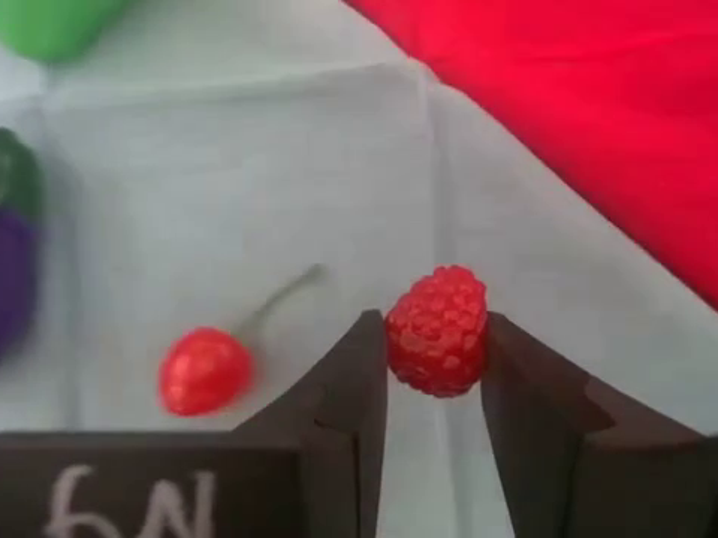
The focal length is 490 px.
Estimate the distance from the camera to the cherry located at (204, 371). Maybe 127 mm.
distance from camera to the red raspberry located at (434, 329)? It's 97 mm away.
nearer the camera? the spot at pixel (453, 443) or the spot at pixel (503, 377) Should be the spot at pixel (503, 377).
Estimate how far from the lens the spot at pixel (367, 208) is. About 146 mm.
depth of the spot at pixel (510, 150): The camera is 142 mm from the spot at pixel (510, 150).
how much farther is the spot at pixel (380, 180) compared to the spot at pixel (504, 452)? Depth difference is 59 mm.
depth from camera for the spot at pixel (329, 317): Roughly 145 mm.
